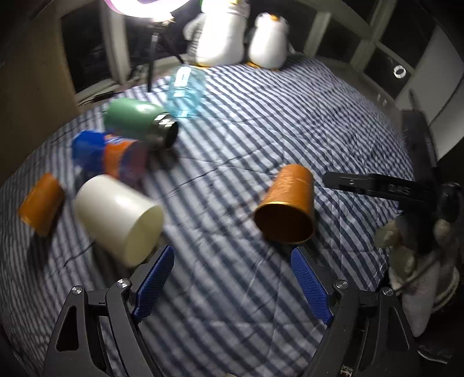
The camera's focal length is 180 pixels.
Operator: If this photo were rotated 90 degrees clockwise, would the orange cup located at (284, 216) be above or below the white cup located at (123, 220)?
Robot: below
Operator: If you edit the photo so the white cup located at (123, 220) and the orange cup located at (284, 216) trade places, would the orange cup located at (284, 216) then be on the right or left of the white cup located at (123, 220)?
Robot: left
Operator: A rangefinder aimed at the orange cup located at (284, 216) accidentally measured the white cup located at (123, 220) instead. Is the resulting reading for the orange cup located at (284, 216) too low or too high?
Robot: too low
